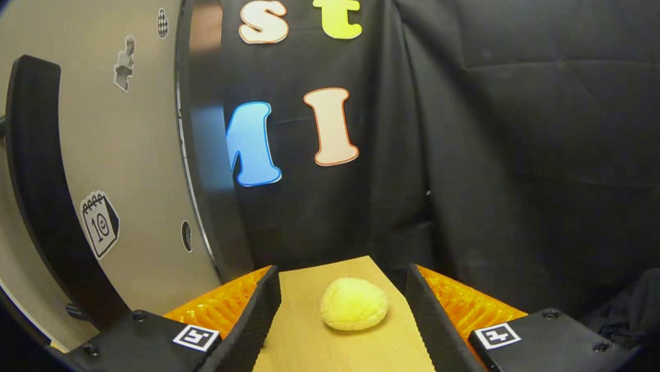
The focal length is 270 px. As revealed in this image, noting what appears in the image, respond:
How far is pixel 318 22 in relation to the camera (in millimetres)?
836

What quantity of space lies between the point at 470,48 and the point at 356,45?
462 mm

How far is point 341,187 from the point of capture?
3.242ft

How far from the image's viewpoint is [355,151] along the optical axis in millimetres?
979

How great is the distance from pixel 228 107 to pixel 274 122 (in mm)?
170

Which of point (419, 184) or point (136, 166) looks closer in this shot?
point (136, 166)

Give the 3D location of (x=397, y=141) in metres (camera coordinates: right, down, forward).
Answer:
(0.257, -0.189, 0.948)

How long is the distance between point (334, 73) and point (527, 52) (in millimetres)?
686

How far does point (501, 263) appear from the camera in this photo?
68.8 cm

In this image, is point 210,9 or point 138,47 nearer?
point 138,47

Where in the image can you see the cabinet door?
(89, 133)

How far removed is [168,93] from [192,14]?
0.506 ft

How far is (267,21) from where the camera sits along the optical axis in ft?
2.518

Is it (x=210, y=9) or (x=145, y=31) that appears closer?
(x=145, y=31)

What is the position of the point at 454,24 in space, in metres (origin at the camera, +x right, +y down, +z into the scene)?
(0.423, -0.616, 0.652)

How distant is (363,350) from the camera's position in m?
0.494

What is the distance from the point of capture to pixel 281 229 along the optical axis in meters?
0.946

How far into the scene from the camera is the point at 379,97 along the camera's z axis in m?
0.923
